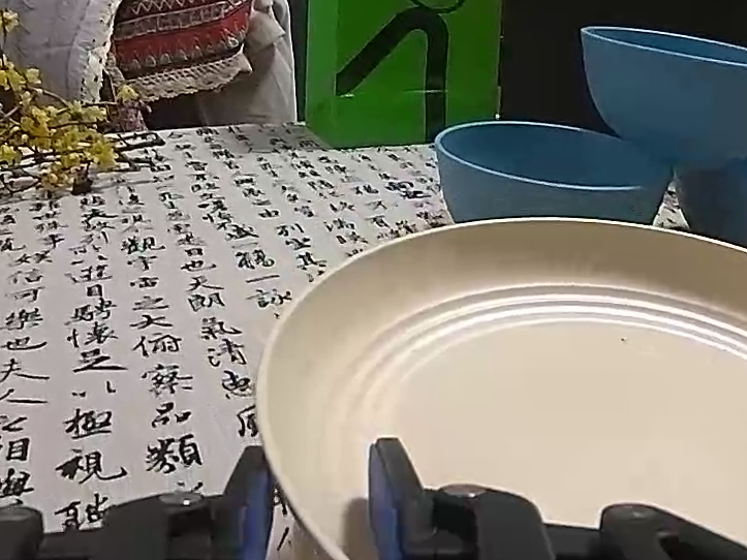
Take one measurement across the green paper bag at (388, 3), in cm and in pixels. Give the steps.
Physical span ~ 19.0 cm
Edge pixels: (309, 0), (500, 8)
Span in the image = sqrt((500 - 309)**2 + (8 - 0)**2) = 191 px
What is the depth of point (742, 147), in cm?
43.0
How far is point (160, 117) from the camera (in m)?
1.34
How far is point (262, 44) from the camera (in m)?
1.30
